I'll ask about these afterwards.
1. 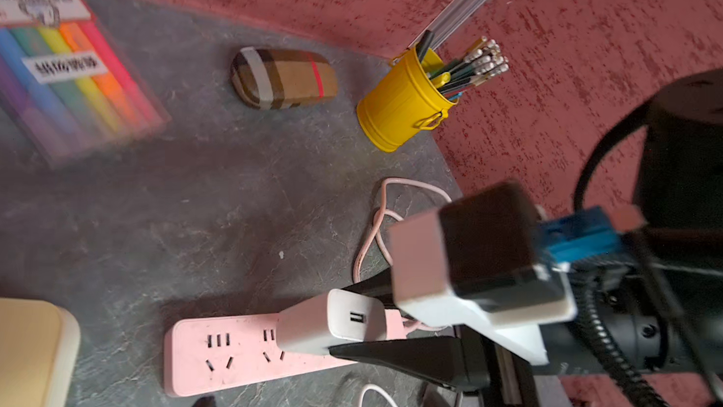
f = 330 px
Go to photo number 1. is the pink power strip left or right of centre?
Left
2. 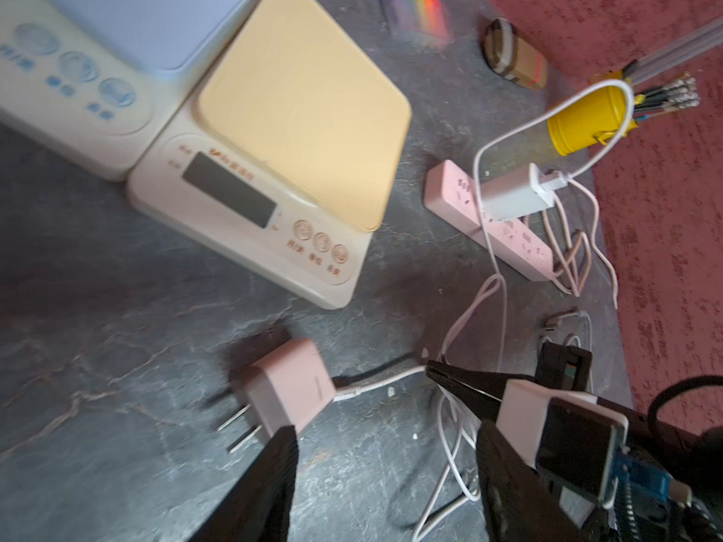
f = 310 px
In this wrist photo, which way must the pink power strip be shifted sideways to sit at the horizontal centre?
Left
